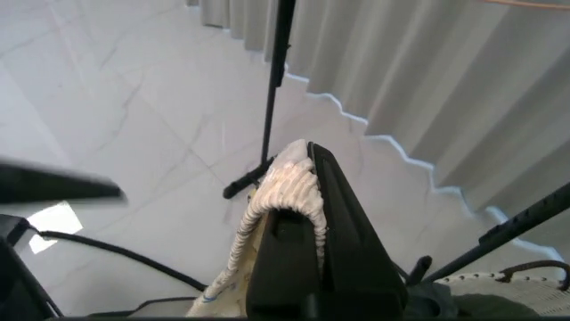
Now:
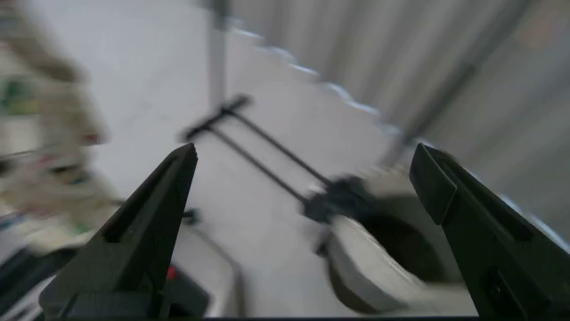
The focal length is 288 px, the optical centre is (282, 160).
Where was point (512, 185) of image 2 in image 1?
out of view
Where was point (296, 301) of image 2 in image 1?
out of view
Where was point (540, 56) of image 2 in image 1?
out of view
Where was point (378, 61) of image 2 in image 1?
[436, 117]
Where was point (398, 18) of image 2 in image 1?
[464, 74]
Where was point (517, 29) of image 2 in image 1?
out of view
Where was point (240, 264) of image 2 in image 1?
out of view
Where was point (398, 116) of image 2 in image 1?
[457, 176]
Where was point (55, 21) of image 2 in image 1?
[106, 66]
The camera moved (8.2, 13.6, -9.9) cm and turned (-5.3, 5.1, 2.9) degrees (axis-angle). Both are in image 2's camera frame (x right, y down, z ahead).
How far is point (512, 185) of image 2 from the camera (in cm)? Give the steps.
In image 1: out of view, so can't triangulate
Estimated depth: about 124.7 cm
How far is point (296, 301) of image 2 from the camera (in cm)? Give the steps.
In image 1: out of view, so can't triangulate
Estimated depth: about 95.6 cm
